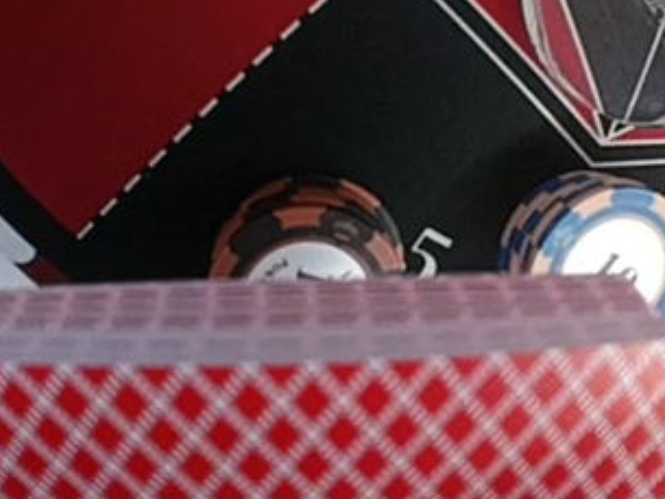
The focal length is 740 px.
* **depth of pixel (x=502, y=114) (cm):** 15
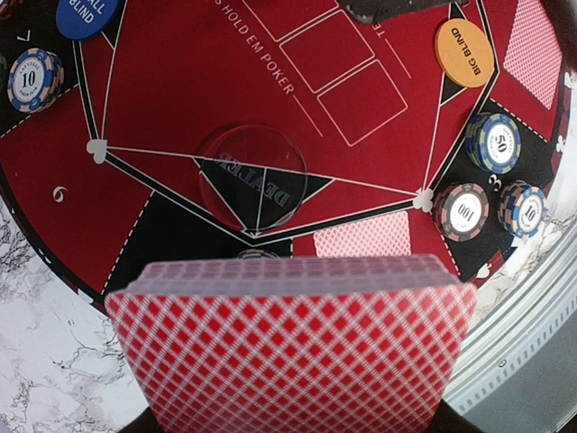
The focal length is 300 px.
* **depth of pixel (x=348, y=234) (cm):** 19
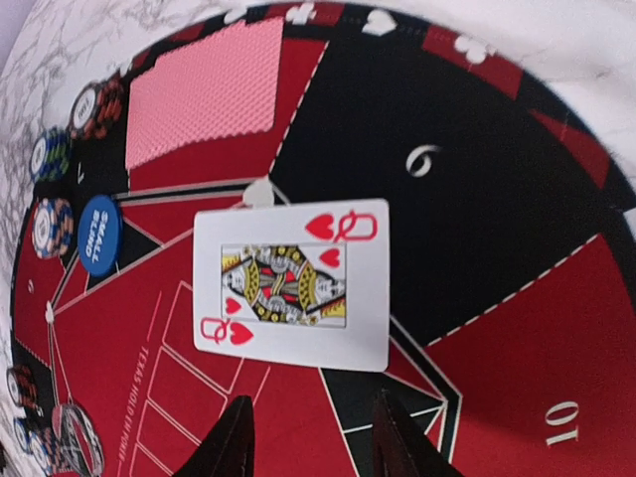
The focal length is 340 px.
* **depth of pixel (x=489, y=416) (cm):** 10
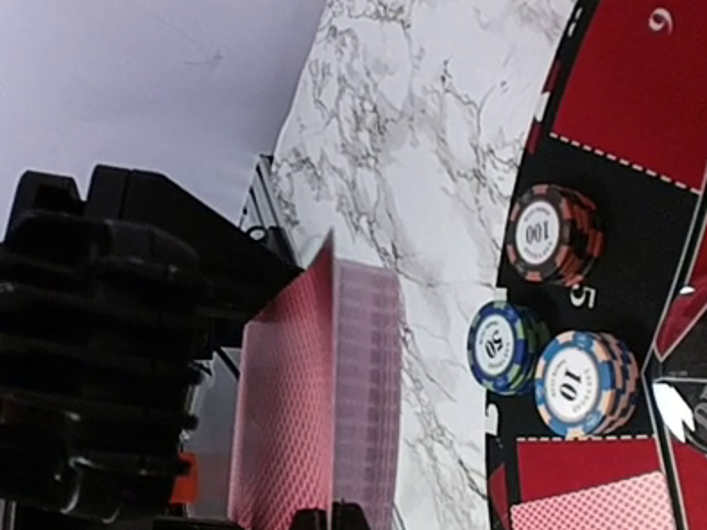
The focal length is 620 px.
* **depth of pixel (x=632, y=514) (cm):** 20
